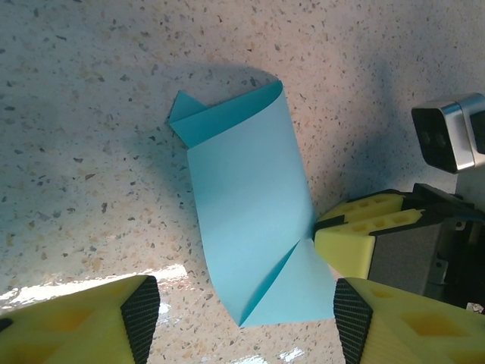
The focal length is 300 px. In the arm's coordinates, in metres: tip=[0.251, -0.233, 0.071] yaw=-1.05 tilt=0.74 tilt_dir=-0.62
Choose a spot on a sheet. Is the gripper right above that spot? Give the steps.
Sheet: at (242, 205)
Going straight down, the gripper lands at: (164, 234)
Offset right in the picture ≈ 0.044 m
Offset up in the picture ≈ 0.008 m
Picture right, in the arm's axes = (cos(yaw), sin(yaw)) = (cos(-1.05), sin(-1.05)) = (0.498, -0.867)
Picture up, in the arm's axes = (-sin(yaw), cos(yaw)) = (0.867, 0.498)
Move = offset right * picture right + offset up * picture up = 0.044 * (0.498, -0.867) + 0.008 * (0.867, 0.498) = (0.029, -0.034) m
Target = tip + move = (0.251, -0.233) + (0.029, -0.034) = (0.280, -0.267) m
Distance to move = sqrt(0.029^2 + (-0.034)^2) = 0.045 m
Lined up (within 0.02 m)? 0.045 >= 0.02, so no
